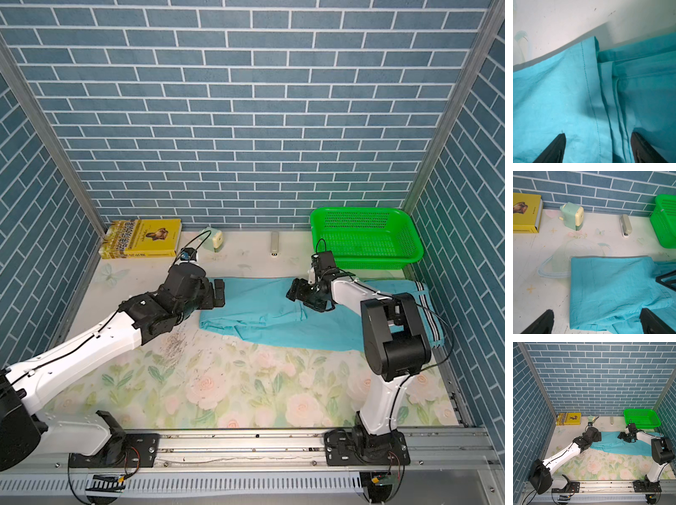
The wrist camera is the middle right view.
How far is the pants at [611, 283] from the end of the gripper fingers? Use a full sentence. The distance from the fingertips to the pants at [611, 283] is 8.2 in.
